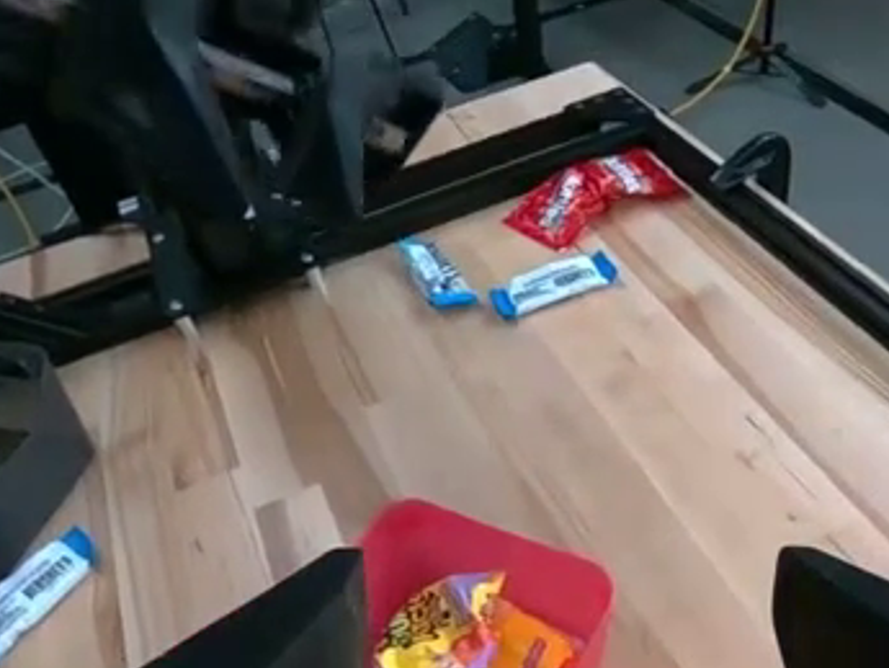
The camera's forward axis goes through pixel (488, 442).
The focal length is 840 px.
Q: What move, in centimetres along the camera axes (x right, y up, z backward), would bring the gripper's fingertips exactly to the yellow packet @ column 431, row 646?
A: (-4.3, -7.7, -27.4)
